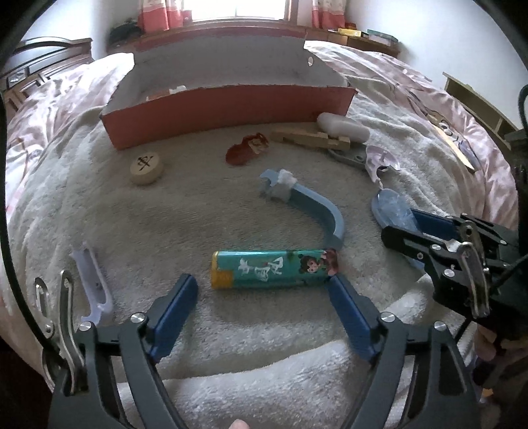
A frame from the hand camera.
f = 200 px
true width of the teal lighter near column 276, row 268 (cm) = 2.1
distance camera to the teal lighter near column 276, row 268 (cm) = 11.5
